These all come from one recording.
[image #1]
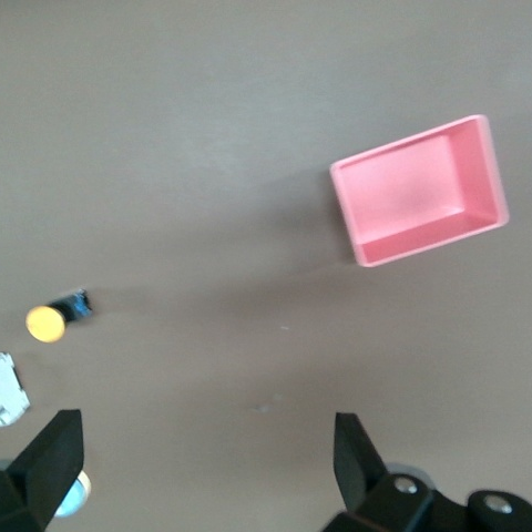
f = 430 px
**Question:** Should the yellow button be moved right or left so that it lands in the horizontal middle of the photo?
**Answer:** right

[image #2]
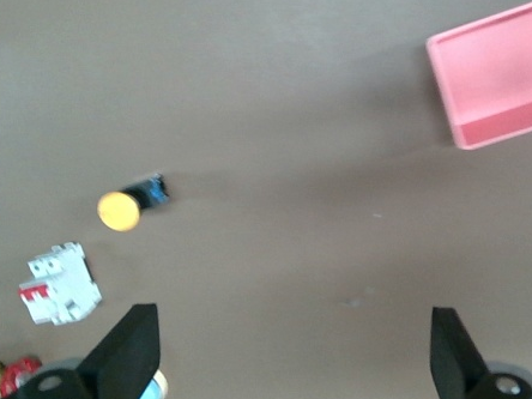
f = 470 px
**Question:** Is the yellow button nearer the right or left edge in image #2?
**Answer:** left

